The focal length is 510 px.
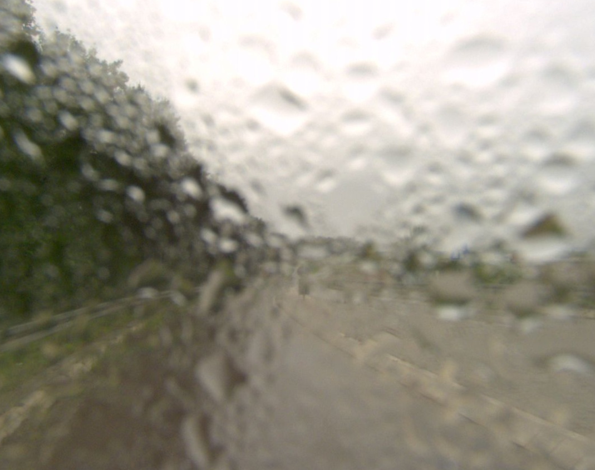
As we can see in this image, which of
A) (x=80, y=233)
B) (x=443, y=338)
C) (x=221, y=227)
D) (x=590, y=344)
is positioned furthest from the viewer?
(x=221, y=227)

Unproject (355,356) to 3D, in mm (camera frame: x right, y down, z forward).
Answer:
(944, 2115, 8779)

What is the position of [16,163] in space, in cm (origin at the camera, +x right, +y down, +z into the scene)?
(-882, -221, 1517)

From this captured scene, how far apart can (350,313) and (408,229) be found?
2684 cm

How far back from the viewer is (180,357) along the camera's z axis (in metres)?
9.80

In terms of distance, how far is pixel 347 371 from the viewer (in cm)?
801

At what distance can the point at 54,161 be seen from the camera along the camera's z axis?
60.9 feet

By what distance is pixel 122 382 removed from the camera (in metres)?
7.65

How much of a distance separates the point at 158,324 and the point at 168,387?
27.0 feet

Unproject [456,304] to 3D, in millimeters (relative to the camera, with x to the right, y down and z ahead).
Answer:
(6541, 3008, 22078)

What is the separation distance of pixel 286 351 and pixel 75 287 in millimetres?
10485

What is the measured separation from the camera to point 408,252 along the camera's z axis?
41211 millimetres

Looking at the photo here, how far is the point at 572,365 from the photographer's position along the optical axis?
7133 millimetres

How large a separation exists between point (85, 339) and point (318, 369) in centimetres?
609

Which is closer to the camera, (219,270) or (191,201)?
(191,201)

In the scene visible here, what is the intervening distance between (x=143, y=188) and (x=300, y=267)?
10703 millimetres

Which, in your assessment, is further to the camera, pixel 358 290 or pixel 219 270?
pixel 219 270

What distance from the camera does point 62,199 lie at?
1764 centimetres

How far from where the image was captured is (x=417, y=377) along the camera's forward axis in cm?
674

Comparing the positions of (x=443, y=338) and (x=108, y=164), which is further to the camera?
(x=108, y=164)

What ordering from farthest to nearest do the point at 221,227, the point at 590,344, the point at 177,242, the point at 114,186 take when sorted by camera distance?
1. the point at 221,227
2. the point at 177,242
3. the point at 114,186
4. the point at 590,344

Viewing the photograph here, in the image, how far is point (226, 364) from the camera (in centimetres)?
884

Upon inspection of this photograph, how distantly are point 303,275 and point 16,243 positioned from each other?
1275 cm
